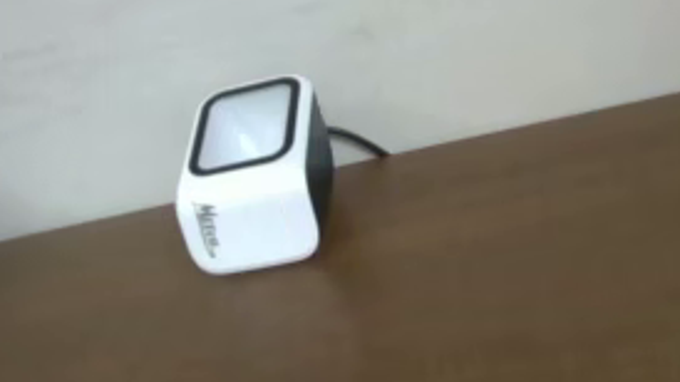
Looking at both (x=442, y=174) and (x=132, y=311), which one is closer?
(x=132, y=311)

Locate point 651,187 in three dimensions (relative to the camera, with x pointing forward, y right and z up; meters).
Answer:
(0.477, 0.189, 0.002)

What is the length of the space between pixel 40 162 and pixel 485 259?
1.323 ft

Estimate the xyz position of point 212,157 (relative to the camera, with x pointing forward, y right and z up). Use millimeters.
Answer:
(541, -83, 21)

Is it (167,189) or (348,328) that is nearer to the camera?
(348,328)

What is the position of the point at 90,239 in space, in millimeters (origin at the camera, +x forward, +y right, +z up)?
(662, -200, -40)

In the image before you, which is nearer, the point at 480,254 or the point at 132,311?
the point at 480,254

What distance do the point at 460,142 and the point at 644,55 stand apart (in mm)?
148

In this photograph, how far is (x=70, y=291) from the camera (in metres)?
0.59

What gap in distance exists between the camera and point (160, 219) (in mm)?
657

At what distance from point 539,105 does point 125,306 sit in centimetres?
33.4

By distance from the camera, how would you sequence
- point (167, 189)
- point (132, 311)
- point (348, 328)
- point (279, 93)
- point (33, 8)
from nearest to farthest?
point (348, 328) → point (132, 311) → point (279, 93) → point (33, 8) → point (167, 189)

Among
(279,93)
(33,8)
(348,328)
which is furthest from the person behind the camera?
(33,8)

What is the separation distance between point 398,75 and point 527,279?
0.766 feet

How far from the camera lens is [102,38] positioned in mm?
630

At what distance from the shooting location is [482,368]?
37.5cm

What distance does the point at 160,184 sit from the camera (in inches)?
26.75

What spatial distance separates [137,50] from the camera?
0.63 metres

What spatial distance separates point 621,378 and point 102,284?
377 millimetres

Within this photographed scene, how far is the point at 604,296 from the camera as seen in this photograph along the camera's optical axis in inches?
15.59

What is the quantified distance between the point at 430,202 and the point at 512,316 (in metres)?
0.15

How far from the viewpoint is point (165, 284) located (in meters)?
0.55

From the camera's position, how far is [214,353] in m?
0.46
